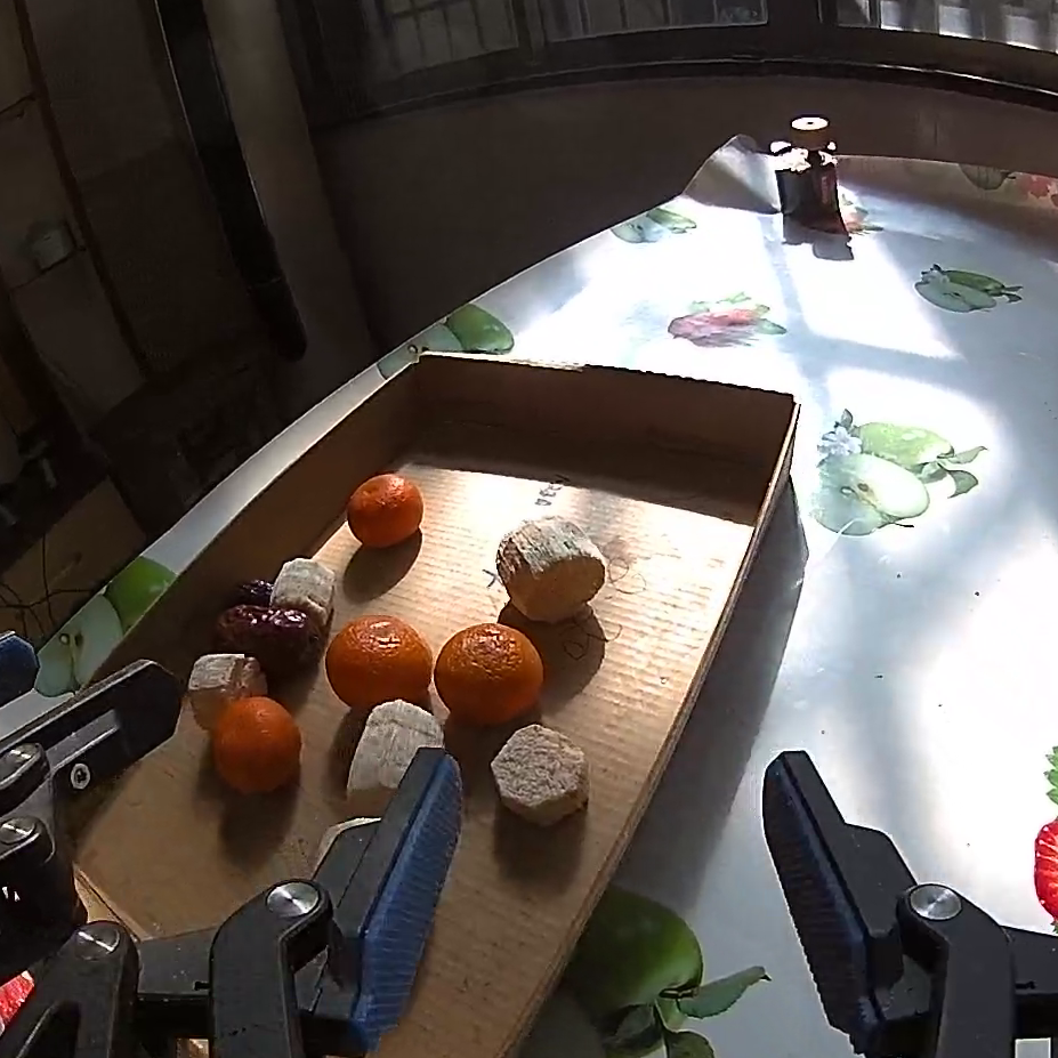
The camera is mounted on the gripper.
[request] Should the wrinkled red date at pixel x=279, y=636 go left or right if it is to be horizontally centred in this photo?
[reply] Right
[request] Is a gripper opening of 0.07 meters wide enough to fit around the orange at pixel x=489, y=671?
[reply] Yes
[request] With respect to the orange at pixel x=489, y=671, is the wrinkled red date on the right or the left as seen in the photo?
[reply] Left
